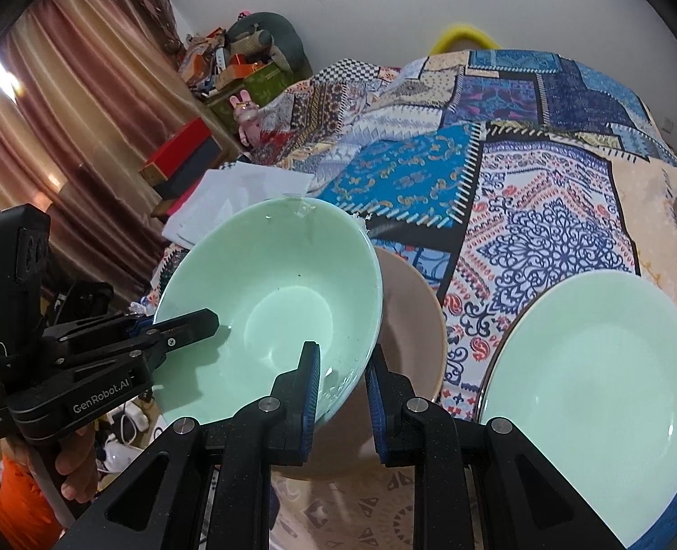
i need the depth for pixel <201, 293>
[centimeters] I'd estimate 17.5 centimeters.
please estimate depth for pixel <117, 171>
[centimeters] 107.1 centimeters from the camera.
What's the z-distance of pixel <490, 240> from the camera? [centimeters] Around 20.6 centimeters.
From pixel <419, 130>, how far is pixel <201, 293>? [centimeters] 47.5 centimeters
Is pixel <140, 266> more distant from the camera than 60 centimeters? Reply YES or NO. YES
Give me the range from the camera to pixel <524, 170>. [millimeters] Approximately 226 millimeters.
